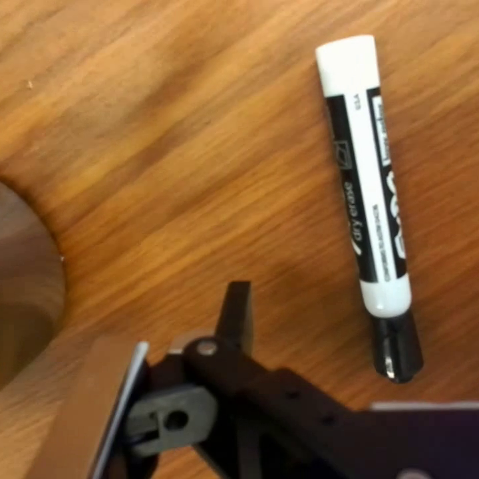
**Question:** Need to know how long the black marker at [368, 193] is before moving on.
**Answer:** 12.7 cm

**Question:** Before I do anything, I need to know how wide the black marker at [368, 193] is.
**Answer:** 1.9 cm

